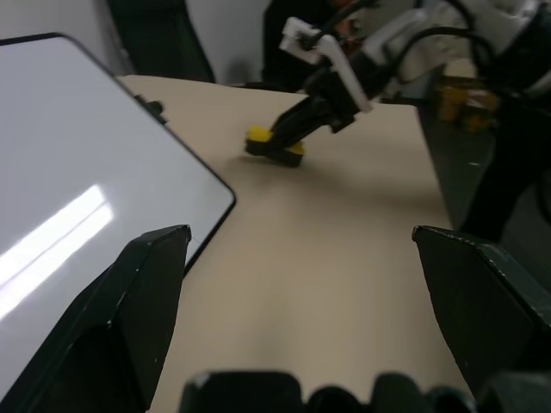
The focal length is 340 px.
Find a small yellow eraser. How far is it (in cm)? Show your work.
Position in the image: (256, 133)
Edge pixels: (248, 133), (271, 135)
Size in pixels = sqrt((271 - 248)^2 + (135 - 133)^2) = 23 px
Physical size: about 2.6 cm
Distance = focal length * physical size / size in pixels = 340 * 2.6 / 23 = 38.4 cm
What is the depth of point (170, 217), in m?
0.26
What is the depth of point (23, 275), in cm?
18.1
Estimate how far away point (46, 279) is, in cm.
18.7
